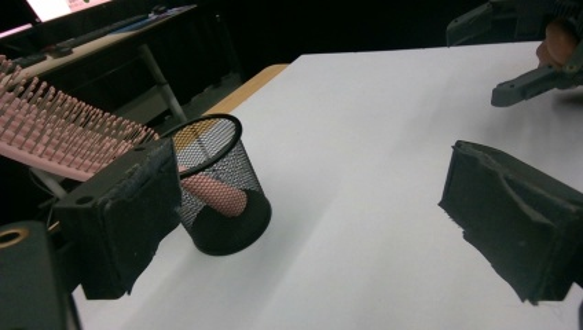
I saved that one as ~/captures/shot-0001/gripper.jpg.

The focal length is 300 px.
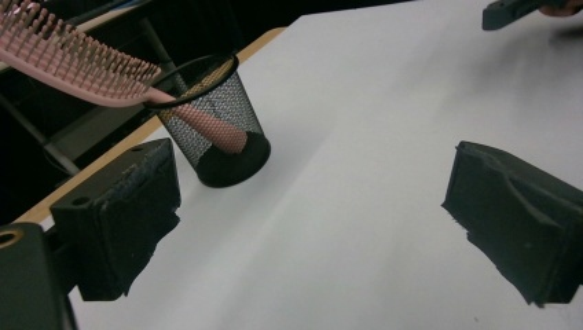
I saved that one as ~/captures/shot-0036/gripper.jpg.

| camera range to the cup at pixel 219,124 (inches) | 9.8 |
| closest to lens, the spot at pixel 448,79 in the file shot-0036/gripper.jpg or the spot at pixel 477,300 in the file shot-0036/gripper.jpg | spot at pixel 477,300 in the file shot-0036/gripper.jpg |
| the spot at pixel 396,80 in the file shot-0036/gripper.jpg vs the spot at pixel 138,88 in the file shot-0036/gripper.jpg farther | spot at pixel 396,80 in the file shot-0036/gripper.jpg |
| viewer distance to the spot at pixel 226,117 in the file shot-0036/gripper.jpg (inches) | 9.9 |
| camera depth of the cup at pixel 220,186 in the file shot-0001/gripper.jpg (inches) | 9.0 |
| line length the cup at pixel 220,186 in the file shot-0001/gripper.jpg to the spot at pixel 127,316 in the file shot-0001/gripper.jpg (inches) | 5.4 |
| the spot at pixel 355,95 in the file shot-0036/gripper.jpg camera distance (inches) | 13.6 |
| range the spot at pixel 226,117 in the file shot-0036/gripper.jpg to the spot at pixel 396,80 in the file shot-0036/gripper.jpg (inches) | 8.2 |
